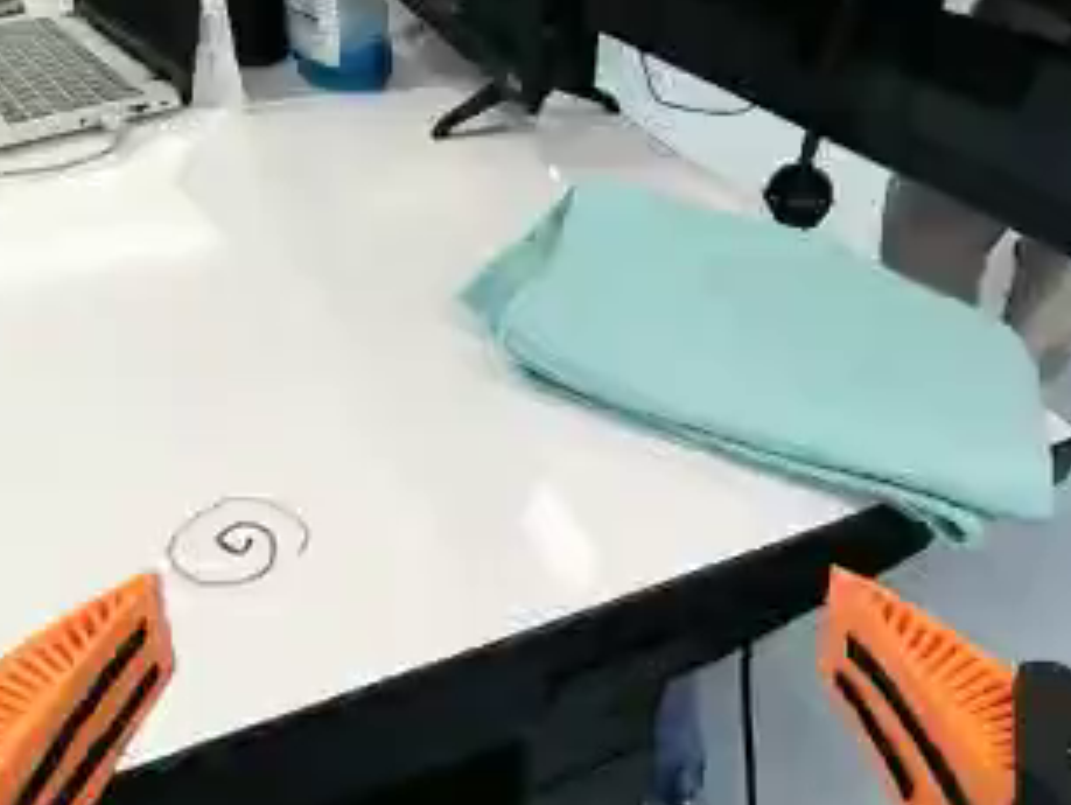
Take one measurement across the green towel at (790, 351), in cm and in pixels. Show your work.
True size ≈ 27.8 cm
Edge pixels: (509, 248), (1048, 447)
Size in the image = sqrt((1048 - 509)^2 + (447 - 248)^2) = 575 px
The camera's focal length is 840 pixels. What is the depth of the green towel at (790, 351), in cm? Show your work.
Depth = focal length * true size / size in the image = 840 * 27.8 / 575 = 40.6 cm
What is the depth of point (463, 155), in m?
0.60
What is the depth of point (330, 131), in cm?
63.5
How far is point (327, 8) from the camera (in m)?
0.67
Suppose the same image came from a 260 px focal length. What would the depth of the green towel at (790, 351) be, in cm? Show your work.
Depth = focal length * true size / size in the image = 260 * 27.8 / 575 = 12.6 cm
